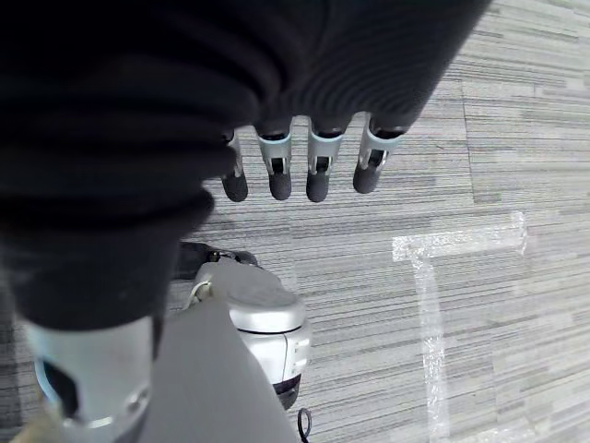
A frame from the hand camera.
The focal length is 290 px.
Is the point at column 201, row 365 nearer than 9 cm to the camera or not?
No.
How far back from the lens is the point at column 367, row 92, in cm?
Roughly 8.2 cm.
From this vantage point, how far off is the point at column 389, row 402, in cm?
Roughly 61.2 cm.
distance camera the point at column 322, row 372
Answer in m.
Roughly 0.580 m.
